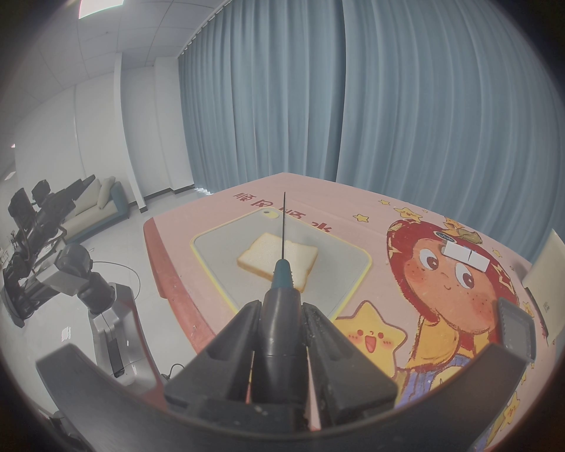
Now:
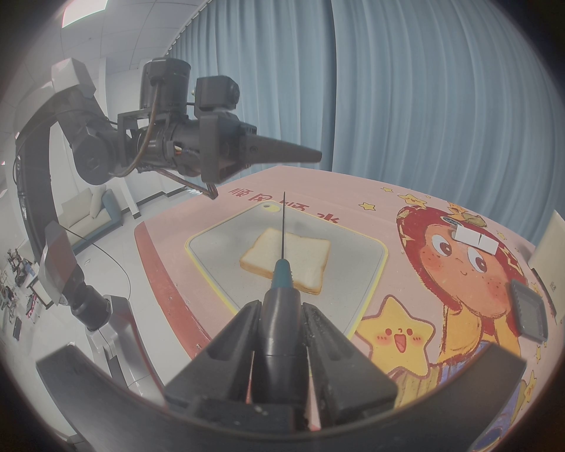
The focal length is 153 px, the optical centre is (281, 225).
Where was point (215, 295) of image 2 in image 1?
[213, 287]
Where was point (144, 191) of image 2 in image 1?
[152, 186]
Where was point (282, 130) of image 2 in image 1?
[290, 137]
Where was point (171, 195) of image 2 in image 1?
[178, 193]
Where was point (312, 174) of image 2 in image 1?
[314, 183]
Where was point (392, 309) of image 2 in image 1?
[367, 313]
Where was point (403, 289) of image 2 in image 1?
[381, 297]
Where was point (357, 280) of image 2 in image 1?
[338, 285]
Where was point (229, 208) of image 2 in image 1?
[233, 211]
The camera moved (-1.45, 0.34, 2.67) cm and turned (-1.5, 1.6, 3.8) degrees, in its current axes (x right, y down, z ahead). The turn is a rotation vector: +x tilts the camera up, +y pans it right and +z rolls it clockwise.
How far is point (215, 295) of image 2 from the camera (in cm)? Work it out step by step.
Match in image 1: (213, 287)
Lens distortion: too large to triangulate
Estimated depth ≈ 15.0 cm
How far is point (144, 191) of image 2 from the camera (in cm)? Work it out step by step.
Match in image 1: (152, 186)
Lens distortion: too large to triangulate
Estimated depth ≈ 240.0 cm
